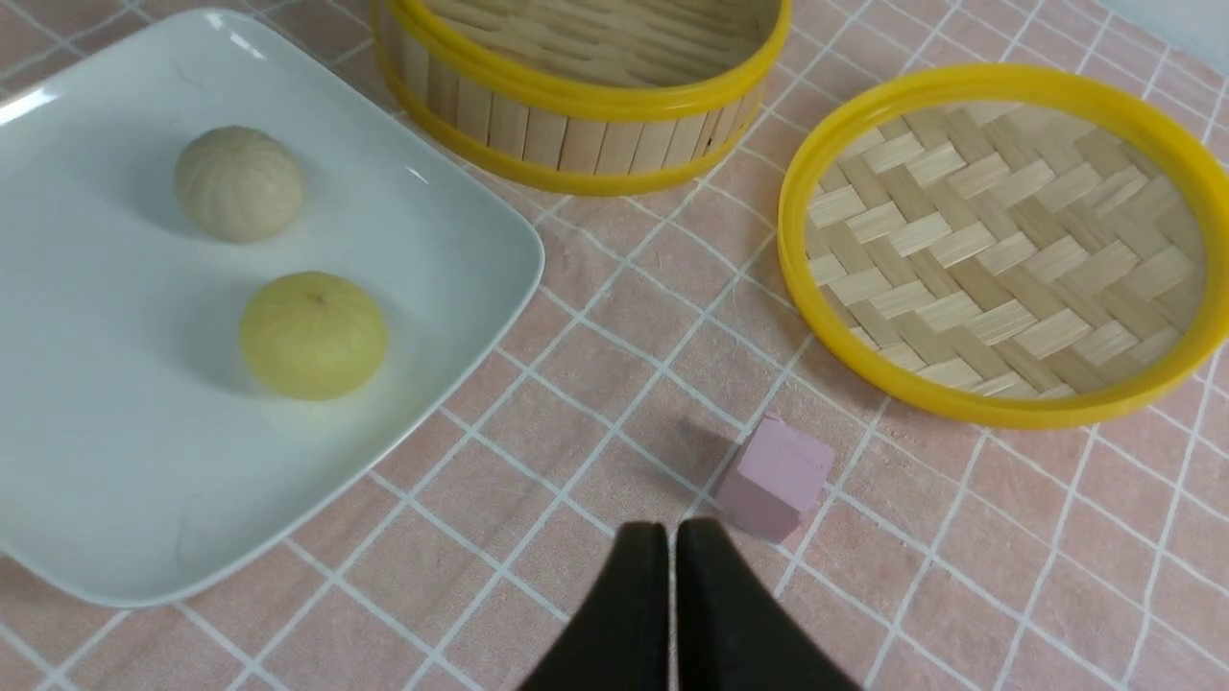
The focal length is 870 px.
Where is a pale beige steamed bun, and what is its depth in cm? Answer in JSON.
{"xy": [236, 169], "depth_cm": 36.7}
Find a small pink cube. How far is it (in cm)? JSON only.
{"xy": [770, 488], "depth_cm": 35.4}
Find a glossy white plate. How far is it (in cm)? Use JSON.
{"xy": [168, 466], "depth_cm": 34.2}
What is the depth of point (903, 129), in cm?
50.8
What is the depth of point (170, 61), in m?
0.434
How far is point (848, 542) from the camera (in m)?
0.386
